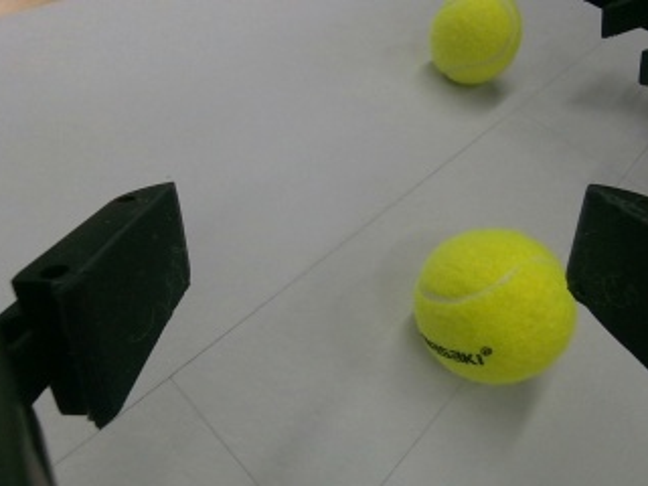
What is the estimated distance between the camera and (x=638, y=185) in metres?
0.298

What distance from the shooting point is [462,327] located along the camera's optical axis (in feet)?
0.541

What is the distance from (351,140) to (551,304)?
0.171 m

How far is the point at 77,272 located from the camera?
66 millimetres

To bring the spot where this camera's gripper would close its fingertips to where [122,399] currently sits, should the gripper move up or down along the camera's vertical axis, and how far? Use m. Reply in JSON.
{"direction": "down", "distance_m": 0.031}

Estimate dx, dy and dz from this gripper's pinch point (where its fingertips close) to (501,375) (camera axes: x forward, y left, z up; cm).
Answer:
(6.1, -5.8, -5.7)

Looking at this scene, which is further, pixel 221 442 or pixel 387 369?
pixel 387 369

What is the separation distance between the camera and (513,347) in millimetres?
159

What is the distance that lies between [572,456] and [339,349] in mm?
113

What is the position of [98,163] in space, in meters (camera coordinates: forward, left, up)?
(0.252, 0.125, 0.045)

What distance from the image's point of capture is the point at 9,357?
6.0 cm

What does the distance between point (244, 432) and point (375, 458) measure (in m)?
0.055

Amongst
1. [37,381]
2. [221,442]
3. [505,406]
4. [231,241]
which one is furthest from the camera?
[231,241]

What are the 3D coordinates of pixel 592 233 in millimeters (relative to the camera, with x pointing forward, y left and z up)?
(86, -54, 2)

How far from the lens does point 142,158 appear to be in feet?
0.842

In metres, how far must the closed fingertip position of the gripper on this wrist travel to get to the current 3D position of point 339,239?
0.133

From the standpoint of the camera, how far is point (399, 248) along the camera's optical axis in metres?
0.242

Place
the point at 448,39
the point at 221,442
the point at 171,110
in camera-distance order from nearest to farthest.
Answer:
the point at 221,442 < the point at 171,110 < the point at 448,39

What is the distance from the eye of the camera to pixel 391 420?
0.187 metres

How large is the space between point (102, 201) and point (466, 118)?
247 millimetres

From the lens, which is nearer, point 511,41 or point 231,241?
point 231,241

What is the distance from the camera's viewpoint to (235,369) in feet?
0.631

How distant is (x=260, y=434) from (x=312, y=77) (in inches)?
9.70

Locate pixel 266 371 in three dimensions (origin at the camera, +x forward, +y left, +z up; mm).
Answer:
(194, 25, -56)

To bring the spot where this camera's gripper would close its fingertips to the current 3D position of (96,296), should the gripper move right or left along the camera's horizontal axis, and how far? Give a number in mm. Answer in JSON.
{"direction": "left", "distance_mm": 46}

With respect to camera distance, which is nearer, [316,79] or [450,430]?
[450,430]

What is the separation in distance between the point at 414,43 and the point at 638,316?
34.9 centimetres
